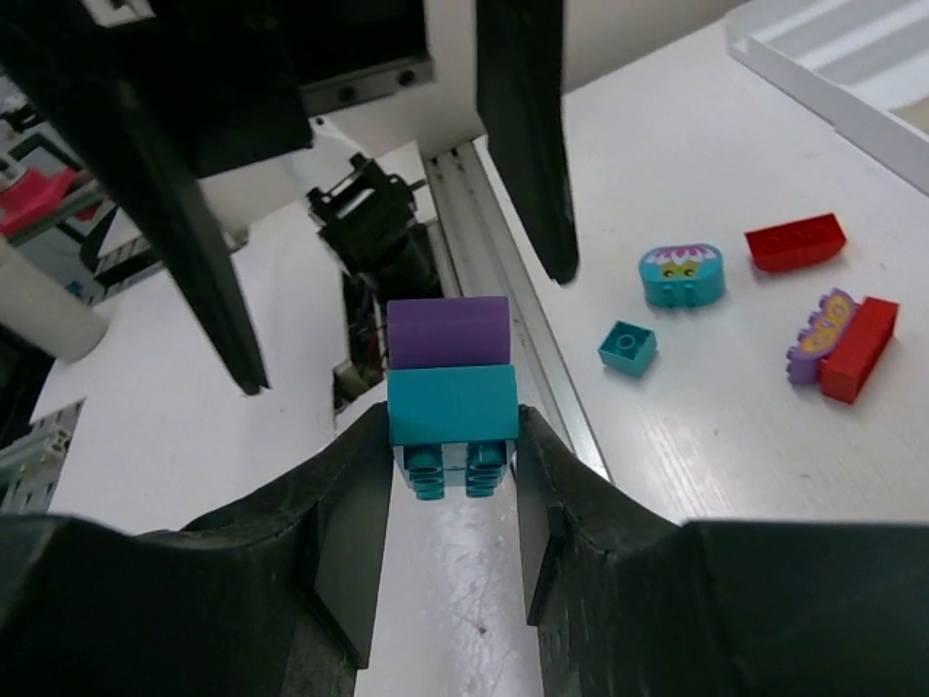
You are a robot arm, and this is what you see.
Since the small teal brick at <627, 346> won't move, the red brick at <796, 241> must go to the left in the image to meet it.
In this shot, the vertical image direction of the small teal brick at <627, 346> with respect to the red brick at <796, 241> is down.
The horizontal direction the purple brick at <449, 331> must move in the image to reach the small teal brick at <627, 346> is right.
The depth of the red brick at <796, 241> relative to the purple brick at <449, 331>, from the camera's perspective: farther.
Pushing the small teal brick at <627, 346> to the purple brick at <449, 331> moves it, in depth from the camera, closer
